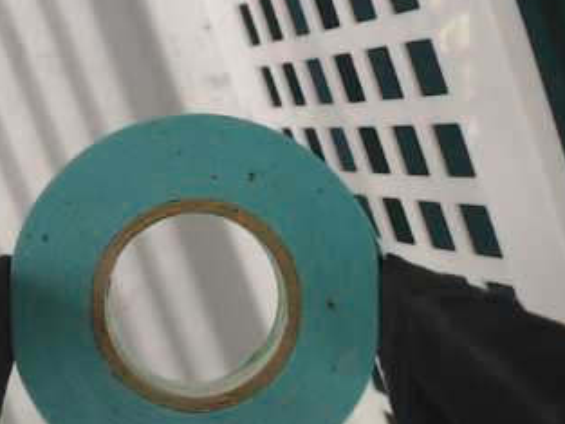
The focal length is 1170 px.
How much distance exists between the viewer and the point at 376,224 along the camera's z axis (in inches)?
10.17

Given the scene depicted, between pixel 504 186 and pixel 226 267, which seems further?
pixel 226 267

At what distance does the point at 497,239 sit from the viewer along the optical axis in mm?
210

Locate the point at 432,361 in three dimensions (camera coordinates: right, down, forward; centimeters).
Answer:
(1.6, 1.6, 13.0)

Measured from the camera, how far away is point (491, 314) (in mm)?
126

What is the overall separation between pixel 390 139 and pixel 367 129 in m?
0.019

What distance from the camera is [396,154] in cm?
23.5

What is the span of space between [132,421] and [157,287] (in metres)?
0.150

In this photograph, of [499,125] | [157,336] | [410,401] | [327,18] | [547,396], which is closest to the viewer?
[547,396]

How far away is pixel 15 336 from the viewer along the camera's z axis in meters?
0.148

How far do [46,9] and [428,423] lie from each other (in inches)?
7.43

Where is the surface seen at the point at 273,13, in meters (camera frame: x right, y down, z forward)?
(-0.002, -0.045, 0.270)

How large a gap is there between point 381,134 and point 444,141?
16mm

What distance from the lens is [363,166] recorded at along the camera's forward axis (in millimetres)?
250

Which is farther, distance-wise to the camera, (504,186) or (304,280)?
(504,186)

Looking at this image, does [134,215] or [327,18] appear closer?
[134,215]

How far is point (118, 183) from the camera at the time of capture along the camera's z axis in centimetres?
15.2

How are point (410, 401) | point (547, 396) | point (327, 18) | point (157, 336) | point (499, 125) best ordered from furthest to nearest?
1. point (157, 336)
2. point (327, 18)
3. point (499, 125)
4. point (410, 401)
5. point (547, 396)

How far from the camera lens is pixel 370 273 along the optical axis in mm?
152

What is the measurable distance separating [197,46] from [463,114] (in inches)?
4.43

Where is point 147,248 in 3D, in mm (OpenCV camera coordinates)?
(-35, 9, 302)

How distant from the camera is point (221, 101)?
0.994 ft
